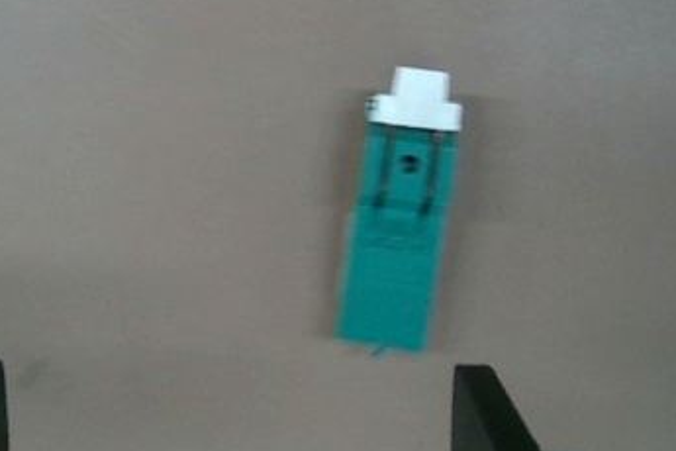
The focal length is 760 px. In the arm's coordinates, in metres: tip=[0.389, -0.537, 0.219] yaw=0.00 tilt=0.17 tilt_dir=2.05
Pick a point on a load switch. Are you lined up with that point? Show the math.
Load switch: at (402, 232)
Where the gripper would land: (294, 268)
Gap right in the picture ≈ 0.054 m
Gap up in the picture ≈ 0.021 m
Picture right, in the arm's axes = (cos(yaw), sin(yaw)) = (cos(0.00), sin(0.00)) = (1.000, 0.000)
Picture up, in the arm's axes = (-sin(yaw), cos(yaw)) = (0.000, 1.000)
Move = gap right × picture right + gap up × picture up = 0.054 × (1.000, 0.000) + 0.021 × (0.000, 1.000) = (0.054, 0.021) m
Target = tip + move = (0.389, -0.537) + (0.054, 0.021) = (0.443, -0.516) m
Distance to move = √(0.054² + 0.021²) = 0.058 m
Lined up (within 0.02 m)? 0.058 ≥ 0.02, so no
